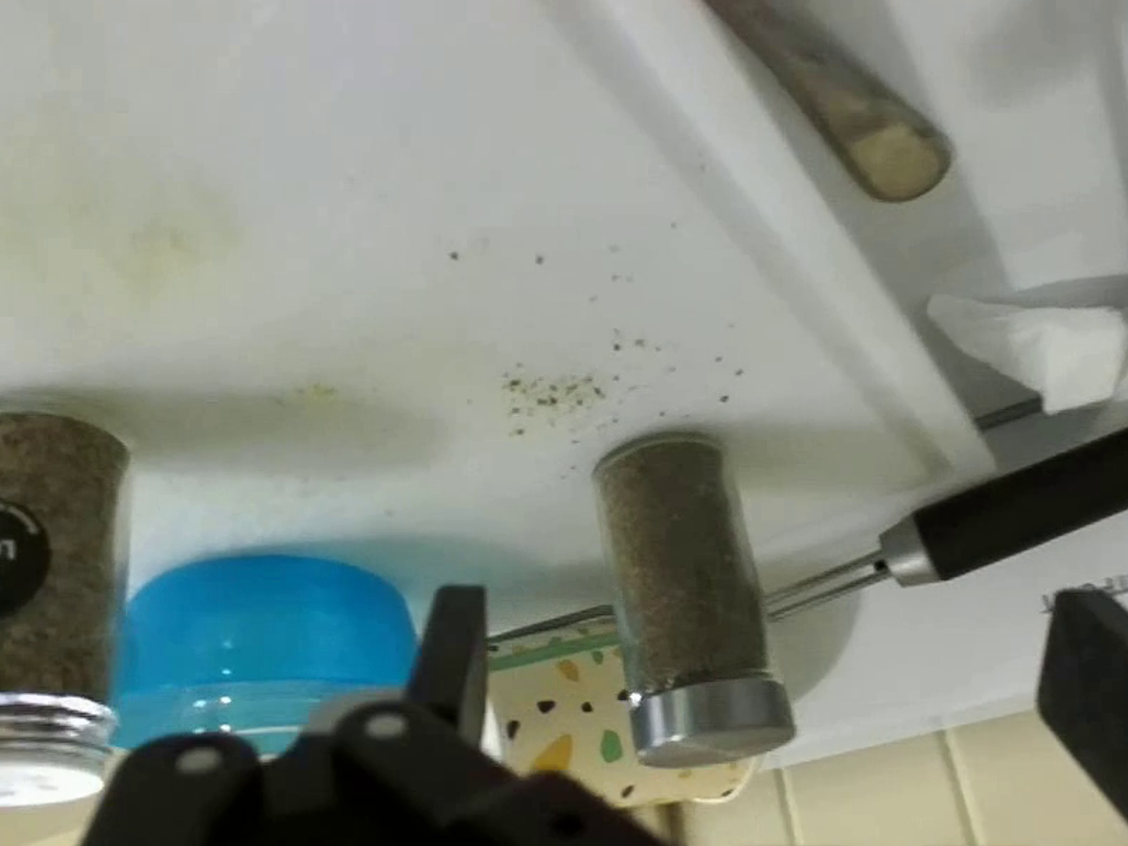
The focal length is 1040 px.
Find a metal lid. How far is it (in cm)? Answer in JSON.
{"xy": [705, 723], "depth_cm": 26.9}
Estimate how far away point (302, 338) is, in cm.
24.1
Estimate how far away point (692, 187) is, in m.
0.21
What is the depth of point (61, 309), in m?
0.22
